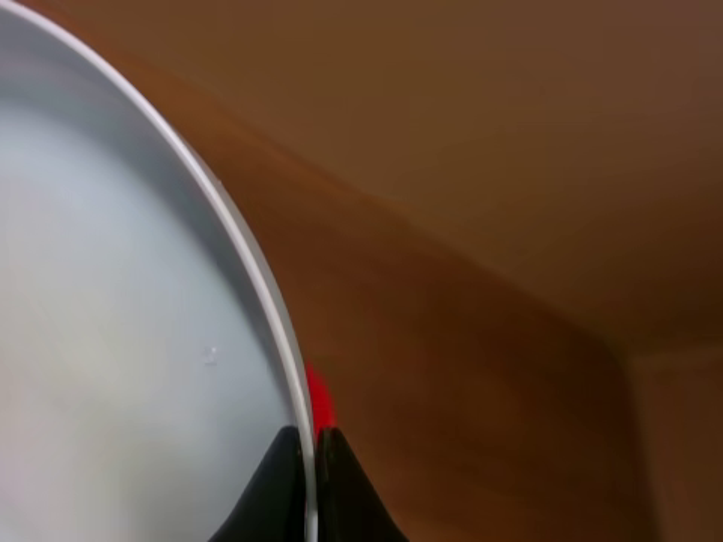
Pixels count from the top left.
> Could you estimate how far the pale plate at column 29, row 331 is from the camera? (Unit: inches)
4.1 in
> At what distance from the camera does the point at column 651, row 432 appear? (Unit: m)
0.758 m
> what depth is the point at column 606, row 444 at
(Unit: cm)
68.7 cm
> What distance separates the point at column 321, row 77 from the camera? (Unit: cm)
38.1 cm
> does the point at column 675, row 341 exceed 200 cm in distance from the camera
no
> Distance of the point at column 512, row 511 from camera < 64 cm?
yes
